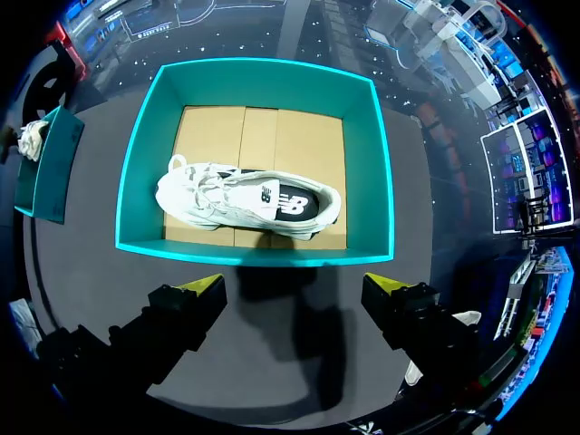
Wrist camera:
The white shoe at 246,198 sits 24.4 centimetres from the camera.
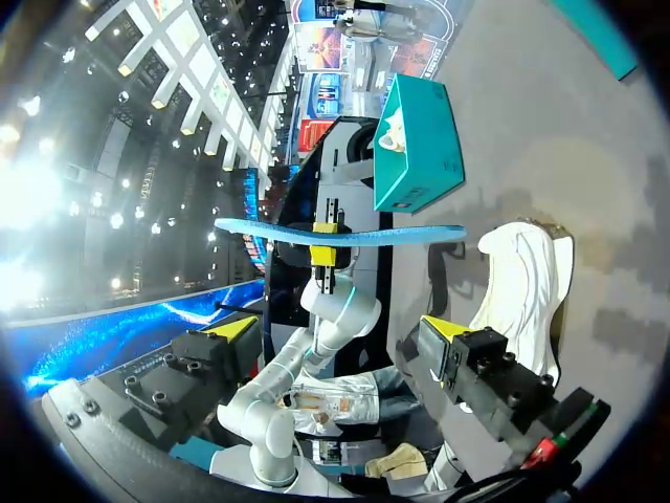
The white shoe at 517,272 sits 18.2 centimetres from the camera.
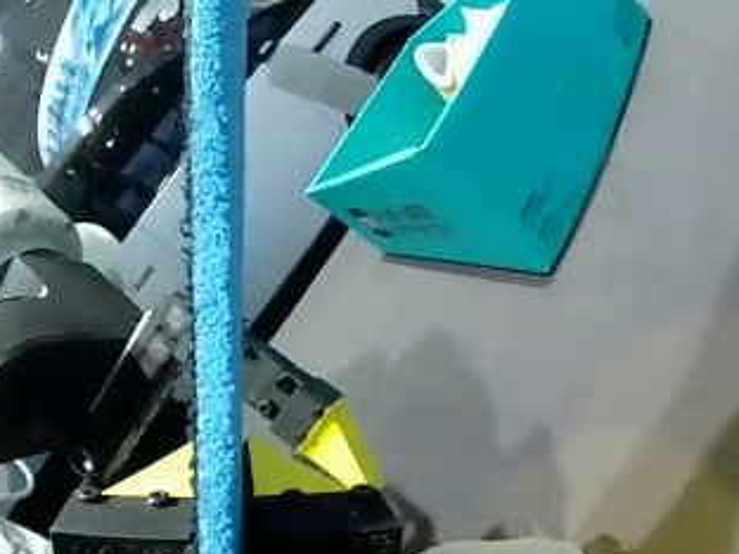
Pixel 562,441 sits 26.2 centimetres from the camera.
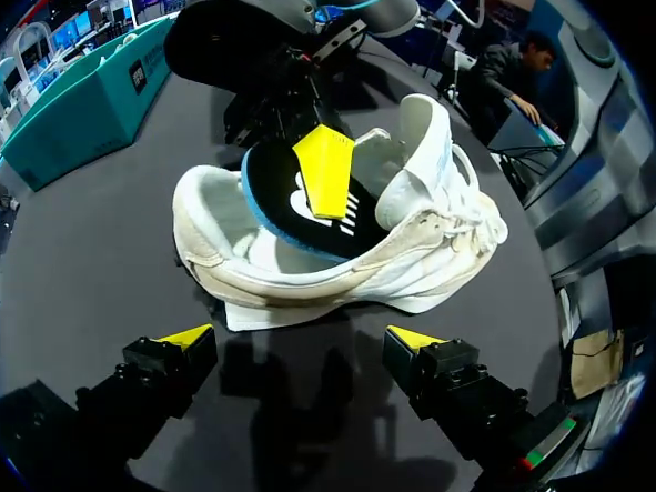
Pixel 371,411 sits 15.7 centimetres from the camera.
